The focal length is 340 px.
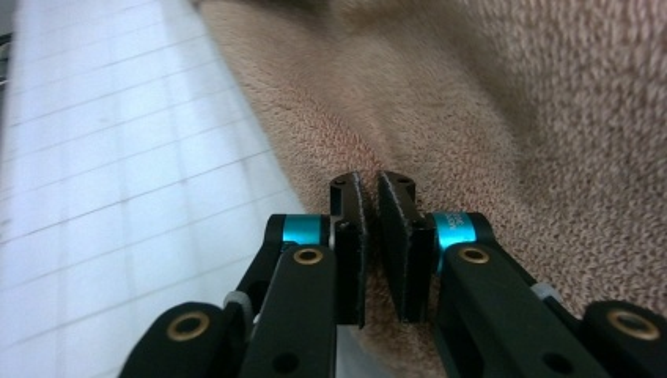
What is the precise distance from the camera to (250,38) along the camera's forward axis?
0.153m

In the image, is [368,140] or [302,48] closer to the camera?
[368,140]

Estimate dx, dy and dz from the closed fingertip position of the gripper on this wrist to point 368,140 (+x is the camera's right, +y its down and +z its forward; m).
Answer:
(0.004, -0.023, 0.007)

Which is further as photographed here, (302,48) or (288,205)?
(302,48)

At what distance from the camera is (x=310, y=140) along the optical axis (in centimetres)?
11.5

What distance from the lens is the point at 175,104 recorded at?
14.8 cm

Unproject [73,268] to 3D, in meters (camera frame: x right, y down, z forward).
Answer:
(-0.089, 0.027, 0.116)

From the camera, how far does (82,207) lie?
12.7cm

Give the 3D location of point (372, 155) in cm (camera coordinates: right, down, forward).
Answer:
(1.3, -1.1, 11.5)

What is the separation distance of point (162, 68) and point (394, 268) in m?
0.141

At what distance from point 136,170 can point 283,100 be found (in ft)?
0.212

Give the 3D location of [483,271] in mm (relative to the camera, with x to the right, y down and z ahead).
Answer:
(29, 16, 66)

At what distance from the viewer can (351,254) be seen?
0.261ft

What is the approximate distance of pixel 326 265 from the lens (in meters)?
0.068

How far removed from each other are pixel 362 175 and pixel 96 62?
14.6 cm

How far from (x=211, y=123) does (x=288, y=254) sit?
0.091 metres

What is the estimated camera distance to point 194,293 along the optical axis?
110 millimetres

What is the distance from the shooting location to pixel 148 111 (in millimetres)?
147

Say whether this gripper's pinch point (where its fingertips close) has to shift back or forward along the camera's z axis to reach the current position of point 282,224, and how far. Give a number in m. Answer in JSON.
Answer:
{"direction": "back", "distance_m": 0.028}

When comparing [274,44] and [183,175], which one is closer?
[183,175]

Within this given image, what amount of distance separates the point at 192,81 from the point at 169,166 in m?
0.045

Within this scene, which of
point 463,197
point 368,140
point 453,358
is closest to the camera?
point 453,358

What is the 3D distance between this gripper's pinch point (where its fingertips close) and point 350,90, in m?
0.053

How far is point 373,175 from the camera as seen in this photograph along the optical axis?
112 millimetres

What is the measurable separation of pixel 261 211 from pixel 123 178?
0.058 m

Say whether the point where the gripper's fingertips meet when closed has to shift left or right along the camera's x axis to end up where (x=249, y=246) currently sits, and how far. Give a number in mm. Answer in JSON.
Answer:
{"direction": "left", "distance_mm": 37}

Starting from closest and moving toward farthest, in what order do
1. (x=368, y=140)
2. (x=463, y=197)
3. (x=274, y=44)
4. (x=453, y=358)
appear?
(x=453, y=358) < (x=463, y=197) < (x=368, y=140) < (x=274, y=44)
